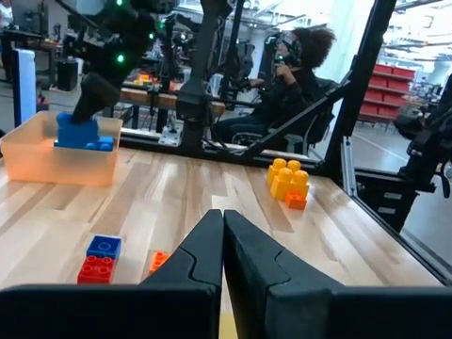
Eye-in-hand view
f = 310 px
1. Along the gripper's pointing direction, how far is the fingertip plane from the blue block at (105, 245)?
20.5cm.
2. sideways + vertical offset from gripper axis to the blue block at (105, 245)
Left: 11.6cm and down: 14.4cm.
